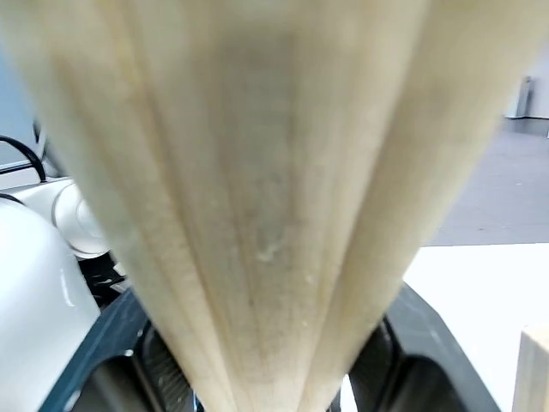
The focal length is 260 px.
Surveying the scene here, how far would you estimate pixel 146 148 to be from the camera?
38mm

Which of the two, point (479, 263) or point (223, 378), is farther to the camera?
point (479, 263)

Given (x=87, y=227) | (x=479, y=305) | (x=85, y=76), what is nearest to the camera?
(x=85, y=76)

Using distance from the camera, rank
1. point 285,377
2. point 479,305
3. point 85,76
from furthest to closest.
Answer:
point 479,305, point 285,377, point 85,76

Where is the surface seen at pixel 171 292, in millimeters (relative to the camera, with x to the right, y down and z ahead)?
(-19, 13, 51)

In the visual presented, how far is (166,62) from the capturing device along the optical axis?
0.111 ft

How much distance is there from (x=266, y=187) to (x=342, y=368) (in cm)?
5.2

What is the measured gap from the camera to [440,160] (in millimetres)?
40

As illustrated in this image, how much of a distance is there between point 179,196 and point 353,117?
2.8cm

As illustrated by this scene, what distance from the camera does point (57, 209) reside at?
203mm

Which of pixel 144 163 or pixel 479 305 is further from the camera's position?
pixel 479 305

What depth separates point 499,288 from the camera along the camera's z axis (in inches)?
18.11

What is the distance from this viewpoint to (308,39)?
0.03 m

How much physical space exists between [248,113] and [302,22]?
12mm

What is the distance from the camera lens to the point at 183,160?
1.51 inches

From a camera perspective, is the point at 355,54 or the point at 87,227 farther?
the point at 87,227

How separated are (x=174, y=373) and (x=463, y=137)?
75 mm

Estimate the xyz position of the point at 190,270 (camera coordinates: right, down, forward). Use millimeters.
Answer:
(-15, 9, 48)

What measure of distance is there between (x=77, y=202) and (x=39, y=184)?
0.04m

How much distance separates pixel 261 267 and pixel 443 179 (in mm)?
33

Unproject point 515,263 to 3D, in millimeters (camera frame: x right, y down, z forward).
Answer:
(485, 79, 516)

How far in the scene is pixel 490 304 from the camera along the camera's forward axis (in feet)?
1.42

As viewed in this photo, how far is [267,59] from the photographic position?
0.110ft
